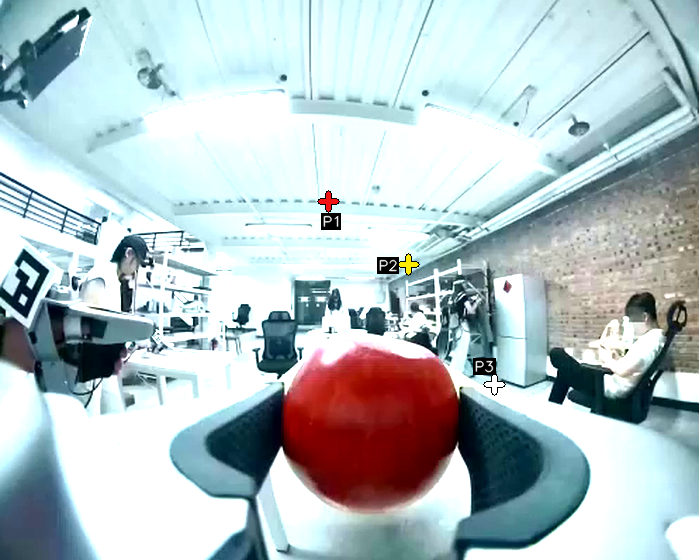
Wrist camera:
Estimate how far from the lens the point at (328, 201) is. 336 cm
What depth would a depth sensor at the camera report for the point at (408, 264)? 554 cm
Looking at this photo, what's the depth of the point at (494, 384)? 238 cm
